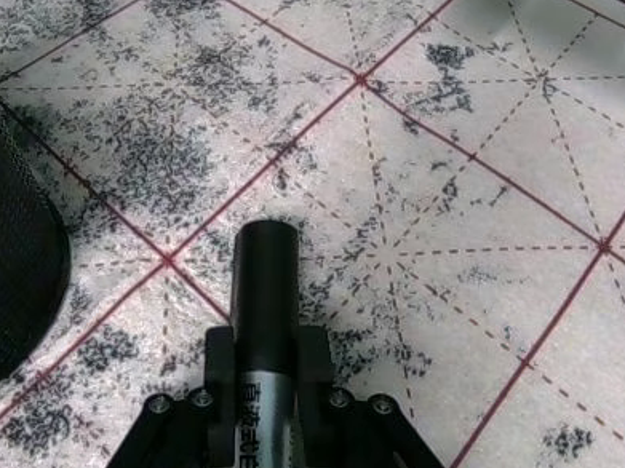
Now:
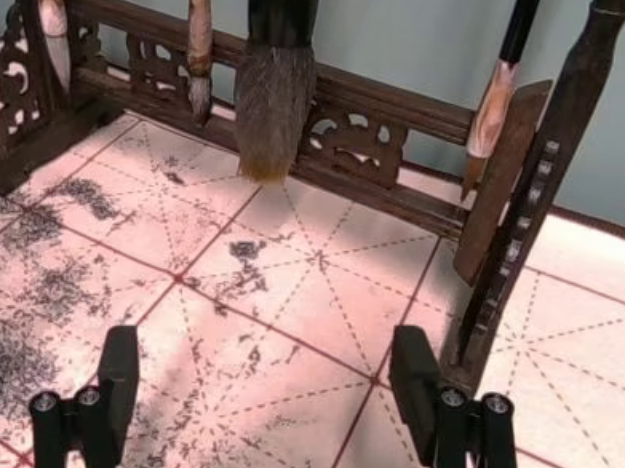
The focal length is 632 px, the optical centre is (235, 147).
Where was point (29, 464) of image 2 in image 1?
[173, 266]
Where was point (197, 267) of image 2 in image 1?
[385, 69]
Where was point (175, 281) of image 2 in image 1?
[356, 83]
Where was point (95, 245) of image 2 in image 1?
[259, 24]
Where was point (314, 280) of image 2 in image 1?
[534, 107]
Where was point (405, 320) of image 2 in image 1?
out of view
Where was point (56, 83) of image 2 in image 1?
out of view
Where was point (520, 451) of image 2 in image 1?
out of view
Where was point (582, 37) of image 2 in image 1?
out of view
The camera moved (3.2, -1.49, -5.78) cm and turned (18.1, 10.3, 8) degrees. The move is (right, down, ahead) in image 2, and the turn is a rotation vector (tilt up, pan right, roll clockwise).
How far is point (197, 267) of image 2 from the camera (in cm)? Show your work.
In image 1: (385, 69)
Lens distortion: small
Corrected for the turn = (385, 69) rotated by (-18.1, -10.3, -8) degrees = (271, 258)
Parallax in x = 271 − 197 = 74 px
Pixels from centre = 271 − 235 = 36 px
Depth = (focal length × move right − pixels from centre × move ahead) / parallax = (632 × 3.2 − 36 × (-5.78)) / 74 = (2022.4 − (-208.08)) / 74 = 2230.48 / 74 = 30.1 cm
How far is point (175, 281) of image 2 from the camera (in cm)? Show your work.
In image 1: (356, 83)
Lens distortion: small
Corrected for the turn = (356, 83) rotated by (-18.1, -10.3, -8) degrees = (245, 276)
Parallax in x = 245 − 175 = 70 px
Pixels from centre = 245 − 235 = 10 px
Depth = (focal length × move right − pixels from centre × move ahead) / parallax = (632 × 3.2 − 10 × (-5.78)) / 70 = (2022.4 − (-57.8)) / 70 = 2080.2 / 70 = 29.7 cm
